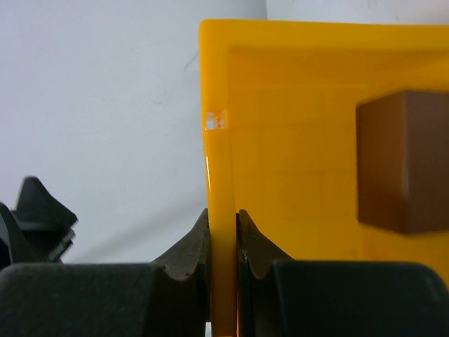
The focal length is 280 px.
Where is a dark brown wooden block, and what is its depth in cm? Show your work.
Position in the image: (403, 128)
Endpoints: (402, 92), (402, 232)
Size in the image = 232 − 92 = 140 px
True size ≈ 7.4 cm
Depth = focal length × true size / size in the image = 280 × 7.4 / 140 = 14.8 cm
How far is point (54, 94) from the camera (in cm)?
62.7
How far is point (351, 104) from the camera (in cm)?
17.6
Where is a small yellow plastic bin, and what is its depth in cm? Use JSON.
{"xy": [284, 84], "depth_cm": 16.8}
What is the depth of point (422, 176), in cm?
14.2
